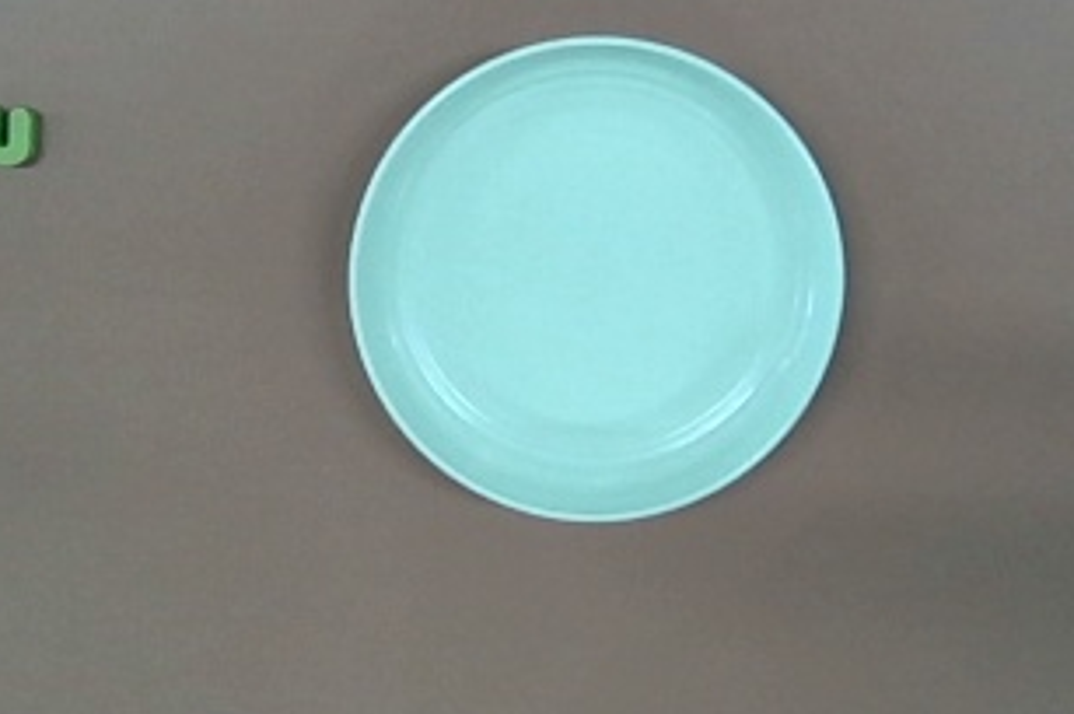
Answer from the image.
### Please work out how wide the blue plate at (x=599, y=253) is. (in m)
0.197 metres.

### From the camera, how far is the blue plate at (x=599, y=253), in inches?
22.1 inches.

